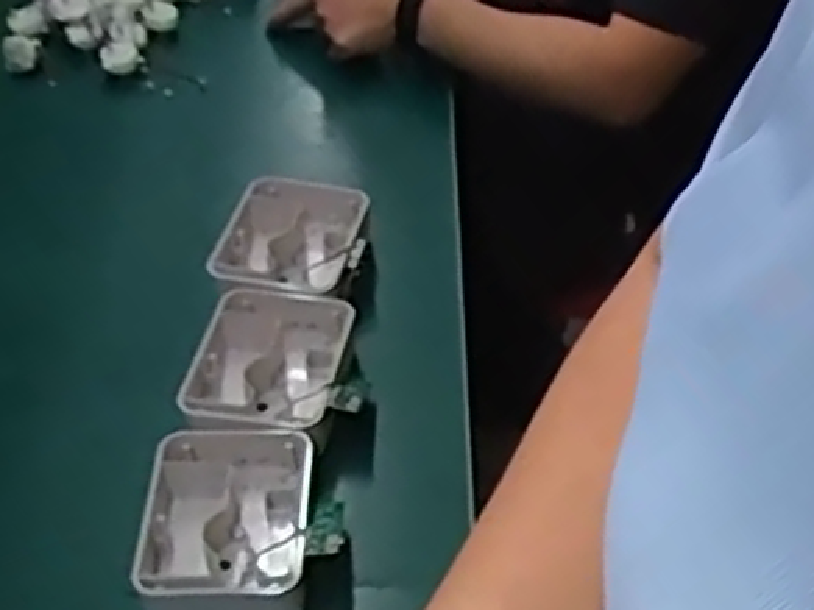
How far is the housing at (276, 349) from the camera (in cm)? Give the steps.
Opposite edges: (178, 407), (352, 308)
Real size ≈ 14.4 cm
Apparent size = sqrt((352 - 178)^2 + (407 - 308)^2) = 200 px
Focal length ≈ 1130 px
Depth = focal length * real size / apparent size = 1130 * 14.4 / 200 = 81.4 cm
